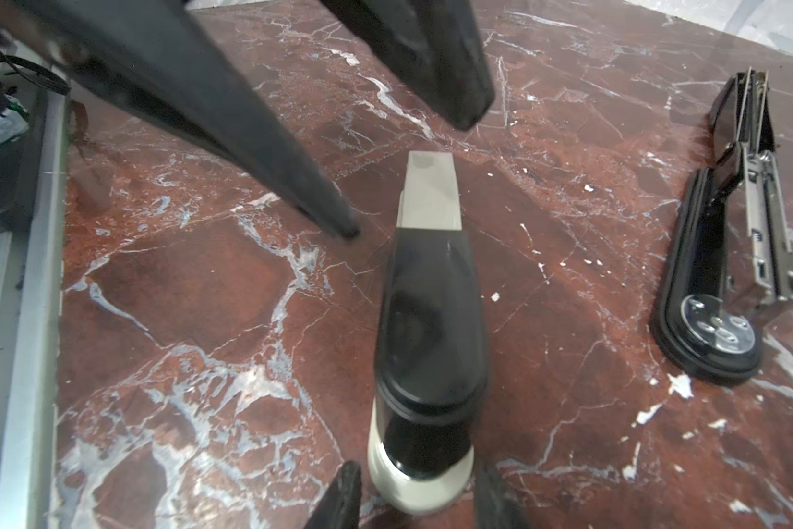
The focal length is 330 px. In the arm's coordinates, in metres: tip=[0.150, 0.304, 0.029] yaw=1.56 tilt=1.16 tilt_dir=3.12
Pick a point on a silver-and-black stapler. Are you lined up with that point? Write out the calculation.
Silver-and-black stapler: pixel (431, 324)
Where the gripper would land, going straight down: (409, 476)
Error right in the image: about 0.005 m
Error up in the image: about 0.023 m
Image right, in the arm's axes = (cos(yaw), sin(yaw)) = (cos(1.56), sin(1.56)) = (0.011, 1.000)
Image up, in the arm's axes = (-sin(yaw), cos(yaw)) = (-1.000, 0.011)
Move = error right * image right + error up * image up = 0.005 * (0.011, 1.000) + 0.023 * (-1.000, 0.011) = (-0.023, 0.005) m
Target = tip + move = (0.150, 0.304) + (-0.023, 0.005) = (0.127, 0.309) m
Length of the move = sqrt((-0.023)^2 + 0.005^2) = 0.024 m
Lined up (within 0.02 m)? 0.024 >= 0.02, so no
